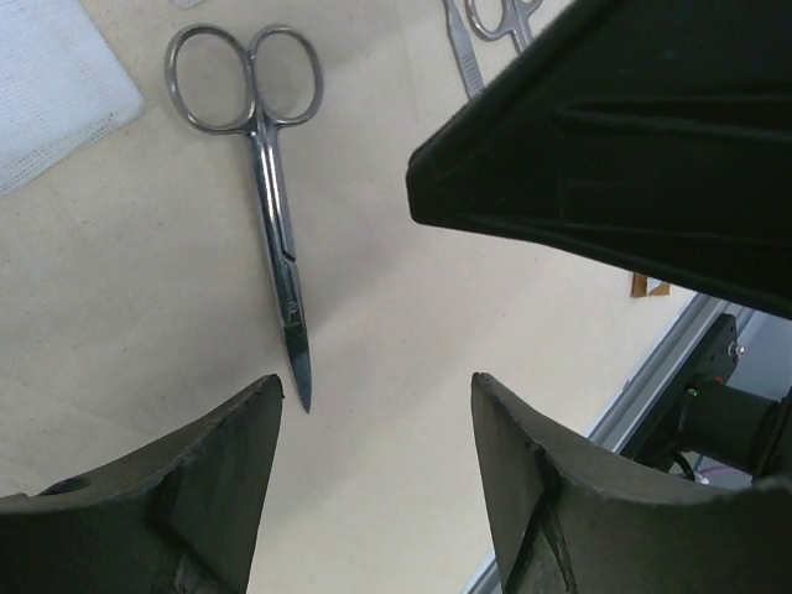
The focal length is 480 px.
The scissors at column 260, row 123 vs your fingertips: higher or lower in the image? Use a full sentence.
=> The scissors at column 260, row 123 is higher in the image.
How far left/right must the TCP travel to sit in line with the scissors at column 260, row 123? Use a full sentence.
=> Taken left-right from the claw, the scissors at column 260, row 123 is located 39 mm to the left.
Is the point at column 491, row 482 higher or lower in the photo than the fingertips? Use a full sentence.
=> In the photo, the point at column 491, row 482 appears lower than the fingertips.
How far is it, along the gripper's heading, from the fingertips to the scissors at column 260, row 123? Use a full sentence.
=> Counting only the direction the gripper points, the scissors at column 260, row 123 is ahead of the jaw tips by 70 mm.
